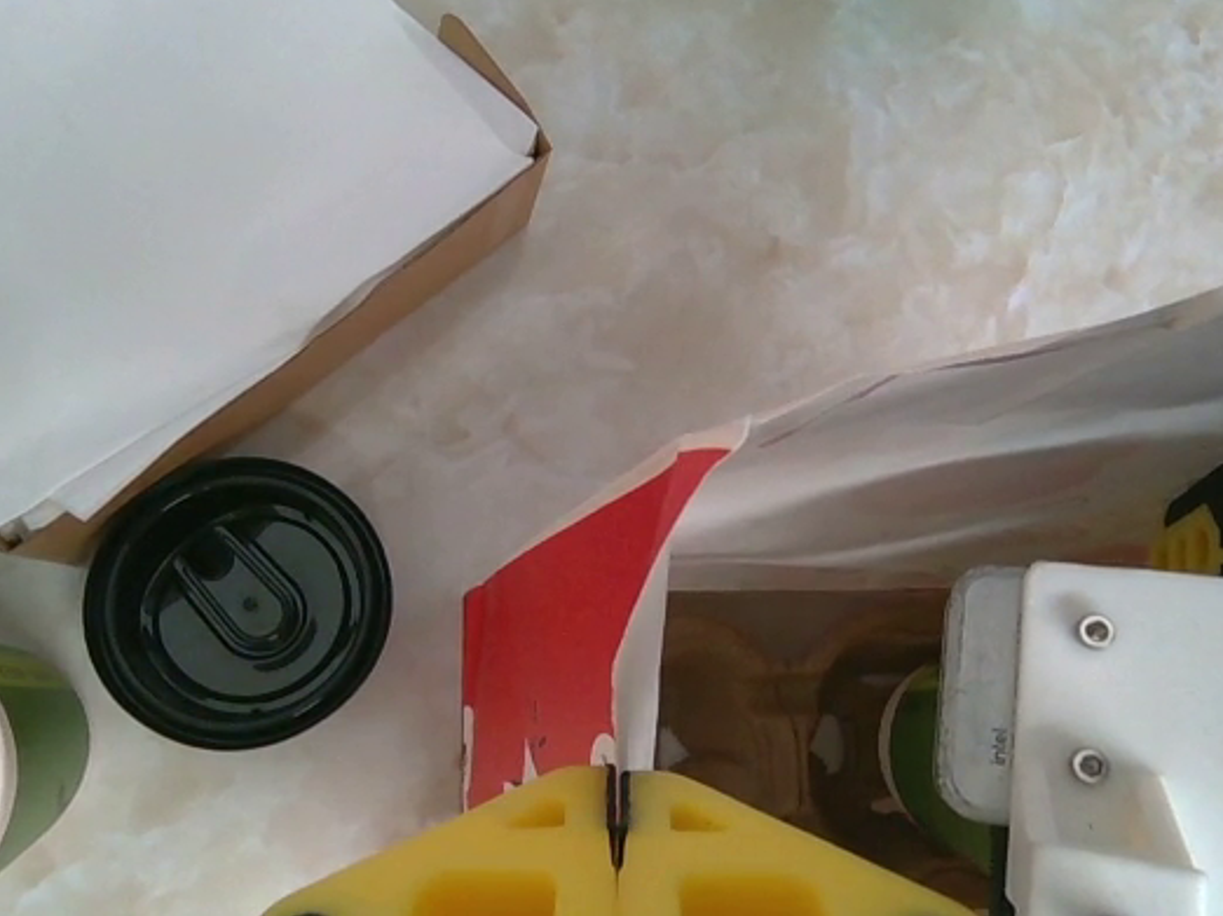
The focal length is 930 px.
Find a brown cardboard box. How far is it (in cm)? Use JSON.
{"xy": [474, 235], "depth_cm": 32.2}
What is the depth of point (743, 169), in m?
0.386
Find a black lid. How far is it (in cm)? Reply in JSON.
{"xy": [240, 591], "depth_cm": 29.2}
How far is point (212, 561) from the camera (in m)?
0.292
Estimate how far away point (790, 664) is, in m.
0.324
